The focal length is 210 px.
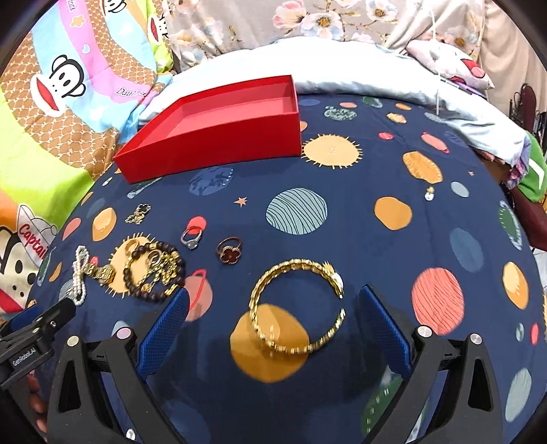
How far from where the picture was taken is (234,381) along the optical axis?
9.7cm

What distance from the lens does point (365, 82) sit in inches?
12.47

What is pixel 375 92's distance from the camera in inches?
12.72

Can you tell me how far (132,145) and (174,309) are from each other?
27.4 cm

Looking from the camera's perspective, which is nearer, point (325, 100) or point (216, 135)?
point (216, 135)

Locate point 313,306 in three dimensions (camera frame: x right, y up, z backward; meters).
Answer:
(0.023, -0.046, -0.120)

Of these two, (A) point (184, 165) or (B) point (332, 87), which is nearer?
(A) point (184, 165)

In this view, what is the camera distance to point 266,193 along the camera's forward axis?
0.186m

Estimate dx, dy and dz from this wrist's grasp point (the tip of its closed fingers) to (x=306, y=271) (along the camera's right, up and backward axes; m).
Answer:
(0.020, 0.009, -0.007)

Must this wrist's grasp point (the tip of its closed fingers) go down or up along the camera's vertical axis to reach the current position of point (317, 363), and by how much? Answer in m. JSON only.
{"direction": "down", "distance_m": 0.037}

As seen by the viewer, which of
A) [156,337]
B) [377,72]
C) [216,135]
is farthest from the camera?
[377,72]

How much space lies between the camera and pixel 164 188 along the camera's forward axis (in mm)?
218

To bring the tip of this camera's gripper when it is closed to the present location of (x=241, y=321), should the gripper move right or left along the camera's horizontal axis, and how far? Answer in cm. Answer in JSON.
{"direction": "left", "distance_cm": 2.1}

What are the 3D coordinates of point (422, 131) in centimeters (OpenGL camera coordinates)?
(22.6, 15.2, -24.0)

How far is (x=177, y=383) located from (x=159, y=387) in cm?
1.6

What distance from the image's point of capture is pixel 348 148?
0.216 m

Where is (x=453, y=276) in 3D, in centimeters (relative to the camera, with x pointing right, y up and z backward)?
(13.0, -3.4, -11.0)

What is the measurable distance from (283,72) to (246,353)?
0.522m

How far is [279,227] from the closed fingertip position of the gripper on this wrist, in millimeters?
50

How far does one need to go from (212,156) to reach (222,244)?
0.350 ft

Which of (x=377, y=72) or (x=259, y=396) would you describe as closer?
(x=259, y=396)

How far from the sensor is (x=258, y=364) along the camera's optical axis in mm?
103

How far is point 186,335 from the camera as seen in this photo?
118 millimetres

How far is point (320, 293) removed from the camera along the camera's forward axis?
0.125m

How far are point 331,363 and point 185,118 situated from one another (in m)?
0.462

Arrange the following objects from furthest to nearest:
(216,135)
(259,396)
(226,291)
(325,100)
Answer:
(325,100)
(216,135)
(226,291)
(259,396)

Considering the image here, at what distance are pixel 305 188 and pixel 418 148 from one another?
17.1cm
